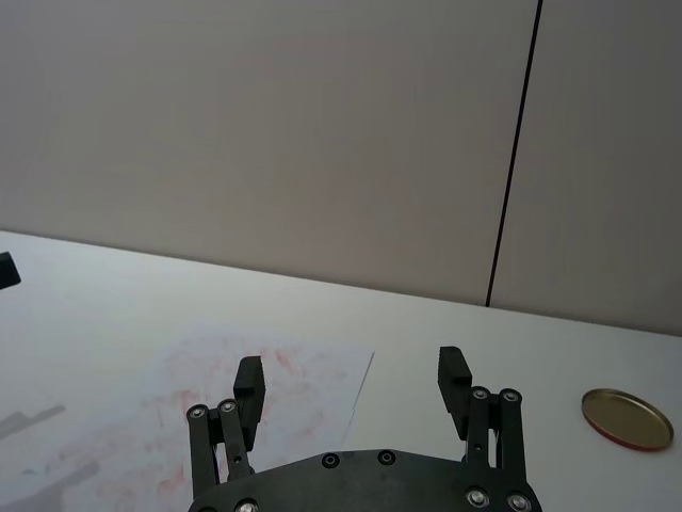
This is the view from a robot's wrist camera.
camera to the round gold lid located at column 628, row 419 distance pls
I need it in inches. 14.2in.
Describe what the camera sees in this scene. A black two-fingered gripper is held open over a white surface, with a plain greyish panel or wall behind it. A sheet of white paper with faint reddish marks lies on the left, and a shallow round metal lid sits on the right. Part of a dark object shows at the left edge.
Let me check the distance from the white table located at column 128, row 289 to the round gold lid located at column 628, row 419. I need it in inches. 22.3in.
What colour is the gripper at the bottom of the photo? Black
